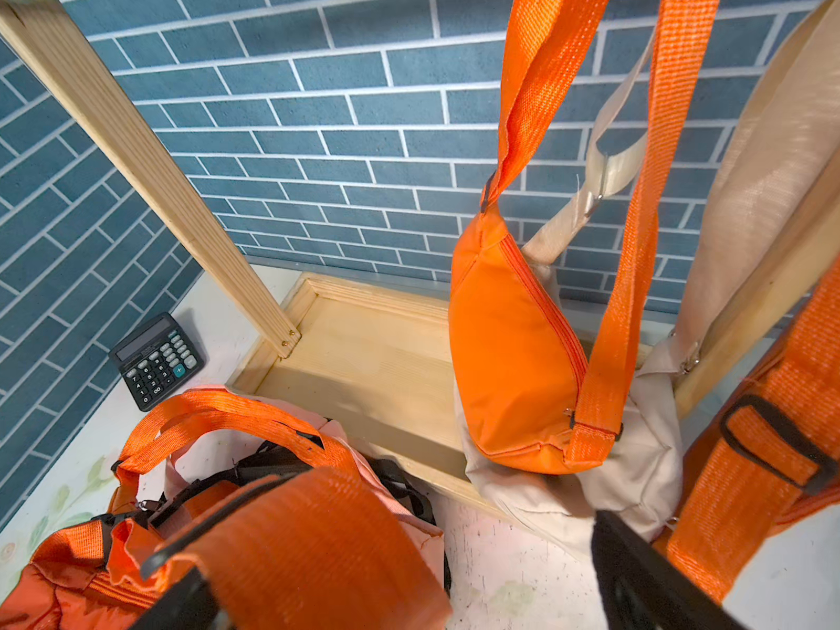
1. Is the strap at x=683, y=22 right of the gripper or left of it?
Right.
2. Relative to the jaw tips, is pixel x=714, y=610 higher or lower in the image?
Lower.
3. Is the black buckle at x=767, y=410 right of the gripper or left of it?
Right.
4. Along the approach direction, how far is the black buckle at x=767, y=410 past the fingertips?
~3.8 centimeters.
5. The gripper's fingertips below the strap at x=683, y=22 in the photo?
Yes.
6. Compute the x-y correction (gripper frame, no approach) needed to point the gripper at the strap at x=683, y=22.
Right by 8.6 centimeters, then up by 11.9 centimeters.
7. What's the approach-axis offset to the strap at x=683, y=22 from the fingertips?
~8.3 centimeters.
